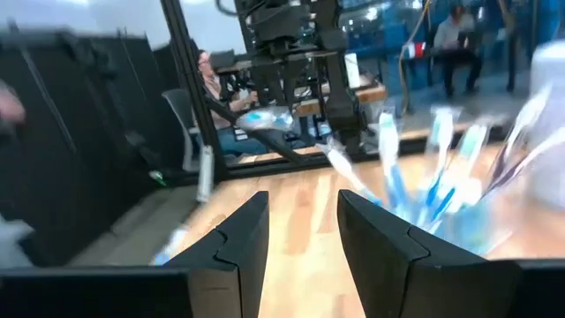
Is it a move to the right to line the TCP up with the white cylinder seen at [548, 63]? yes
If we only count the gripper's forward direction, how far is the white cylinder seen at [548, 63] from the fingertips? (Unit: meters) 0.277
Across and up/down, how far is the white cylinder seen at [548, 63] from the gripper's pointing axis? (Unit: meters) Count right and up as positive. (0.322, 0.040)
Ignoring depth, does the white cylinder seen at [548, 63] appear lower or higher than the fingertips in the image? higher
